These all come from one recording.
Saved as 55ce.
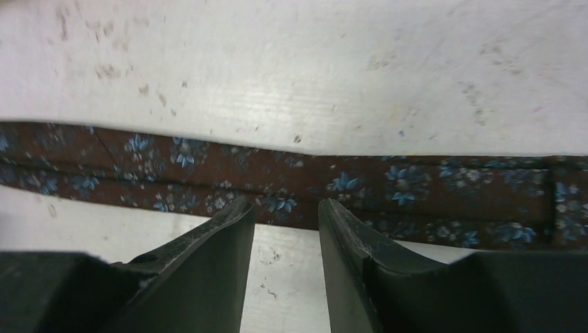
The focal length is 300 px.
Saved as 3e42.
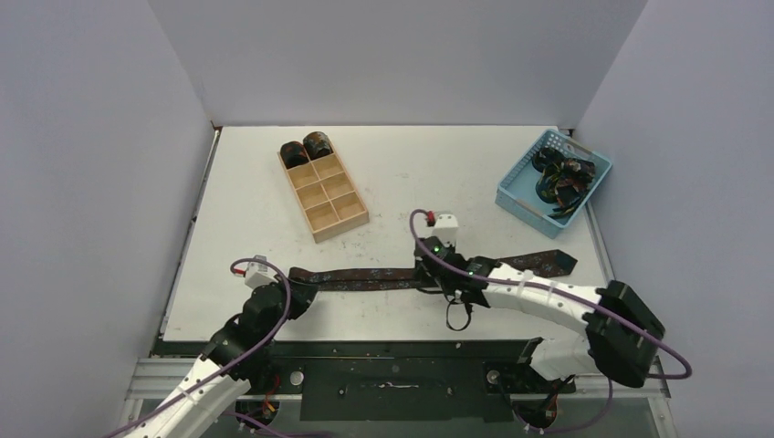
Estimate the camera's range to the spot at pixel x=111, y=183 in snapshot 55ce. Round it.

23 cm.

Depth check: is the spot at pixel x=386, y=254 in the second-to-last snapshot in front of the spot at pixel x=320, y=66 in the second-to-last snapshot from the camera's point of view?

Yes.

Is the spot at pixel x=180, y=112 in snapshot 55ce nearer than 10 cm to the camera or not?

No.

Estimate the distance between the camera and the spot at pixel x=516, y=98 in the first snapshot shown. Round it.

19 cm.

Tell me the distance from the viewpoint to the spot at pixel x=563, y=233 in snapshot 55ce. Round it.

18 cm.

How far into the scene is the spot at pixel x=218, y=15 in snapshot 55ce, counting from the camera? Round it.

22 cm.

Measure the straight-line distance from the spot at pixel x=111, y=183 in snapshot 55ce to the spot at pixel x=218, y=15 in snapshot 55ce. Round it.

15 cm.

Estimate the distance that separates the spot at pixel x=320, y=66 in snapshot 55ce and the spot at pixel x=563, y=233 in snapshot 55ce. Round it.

18 cm.

